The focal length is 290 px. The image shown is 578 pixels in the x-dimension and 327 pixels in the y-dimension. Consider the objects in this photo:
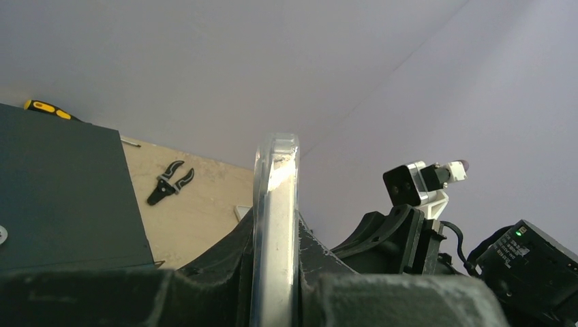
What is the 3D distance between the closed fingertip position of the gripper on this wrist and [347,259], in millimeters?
98

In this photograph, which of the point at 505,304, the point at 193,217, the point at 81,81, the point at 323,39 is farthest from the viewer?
the point at 323,39

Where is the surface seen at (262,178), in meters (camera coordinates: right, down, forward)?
(-0.009, 0.004, 0.085)

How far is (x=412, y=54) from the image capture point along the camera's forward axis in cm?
84.3

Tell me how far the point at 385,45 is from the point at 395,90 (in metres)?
0.14

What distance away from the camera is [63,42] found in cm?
46.0

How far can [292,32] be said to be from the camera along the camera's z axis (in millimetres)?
628

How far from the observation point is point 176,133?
0.70m

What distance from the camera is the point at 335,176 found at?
36.41 inches

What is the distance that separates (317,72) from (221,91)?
0.25 meters

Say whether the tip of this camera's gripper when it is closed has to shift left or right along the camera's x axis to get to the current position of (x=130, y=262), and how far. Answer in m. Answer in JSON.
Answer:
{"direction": "left", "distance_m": 0.226}

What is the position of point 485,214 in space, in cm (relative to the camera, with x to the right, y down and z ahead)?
(43.7, 11.1, 65.9)

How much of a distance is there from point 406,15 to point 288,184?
2.643 ft

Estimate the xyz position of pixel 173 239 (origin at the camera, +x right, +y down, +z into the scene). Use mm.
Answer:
(-226, 138, 549)

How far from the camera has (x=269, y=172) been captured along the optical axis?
0.09m

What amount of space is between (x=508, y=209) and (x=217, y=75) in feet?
2.29

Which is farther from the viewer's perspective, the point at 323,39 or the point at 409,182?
the point at 323,39

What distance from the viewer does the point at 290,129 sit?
34.28 inches

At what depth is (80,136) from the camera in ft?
1.63

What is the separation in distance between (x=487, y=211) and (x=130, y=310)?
782 mm

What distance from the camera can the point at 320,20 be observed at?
0.64m

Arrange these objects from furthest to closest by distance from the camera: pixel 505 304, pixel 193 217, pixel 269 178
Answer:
pixel 193 217
pixel 505 304
pixel 269 178

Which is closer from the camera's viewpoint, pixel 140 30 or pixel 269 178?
pixel 269 178

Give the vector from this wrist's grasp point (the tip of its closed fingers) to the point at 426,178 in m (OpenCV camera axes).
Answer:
(0.130, -0.013, 0.119)

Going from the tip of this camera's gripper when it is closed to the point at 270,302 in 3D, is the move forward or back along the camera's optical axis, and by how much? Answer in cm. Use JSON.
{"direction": "back", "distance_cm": 7.9}

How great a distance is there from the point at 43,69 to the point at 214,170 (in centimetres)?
41.0

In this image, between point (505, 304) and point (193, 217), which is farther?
point (193, 217)
